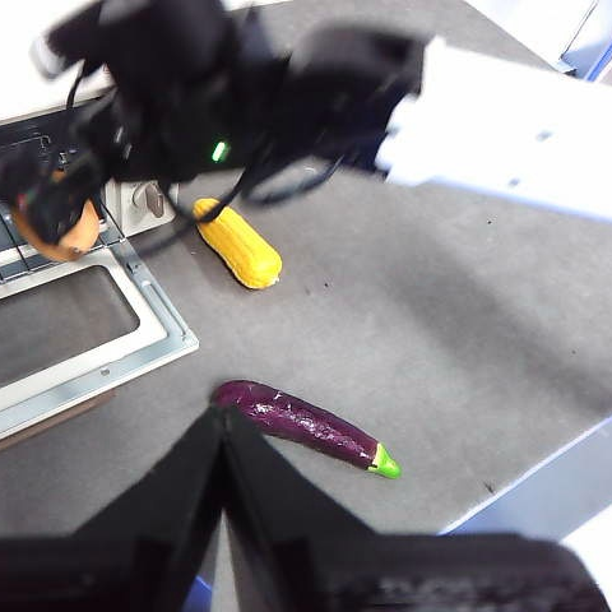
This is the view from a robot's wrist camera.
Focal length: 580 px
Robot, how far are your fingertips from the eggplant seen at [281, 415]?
around 0.376 m
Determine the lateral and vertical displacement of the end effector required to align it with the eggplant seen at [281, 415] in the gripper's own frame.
right 0.049 m / down 0.187 m
